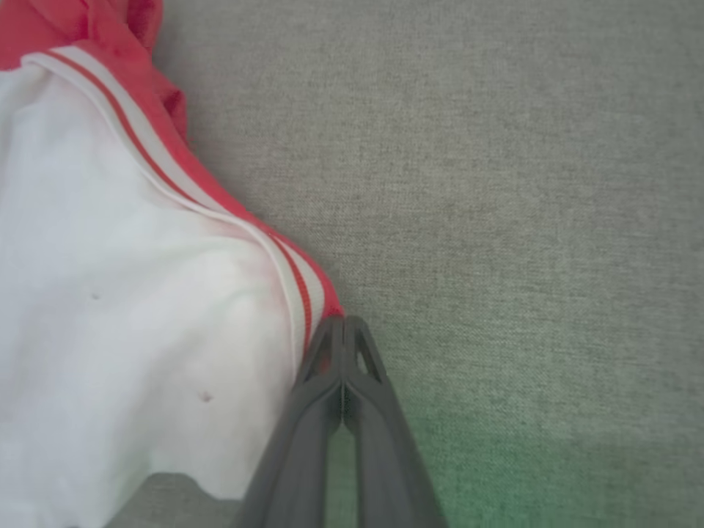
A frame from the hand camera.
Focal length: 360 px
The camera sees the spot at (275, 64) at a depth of seventeen centimetres.
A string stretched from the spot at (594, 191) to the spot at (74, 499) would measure eighteen centimetres.
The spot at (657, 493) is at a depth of ten centimetres.
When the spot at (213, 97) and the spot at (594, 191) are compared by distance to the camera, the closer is the spot at (594, 191).
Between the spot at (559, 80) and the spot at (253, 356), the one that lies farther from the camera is the spot at (559, 80).
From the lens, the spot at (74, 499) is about eight centimetres away.
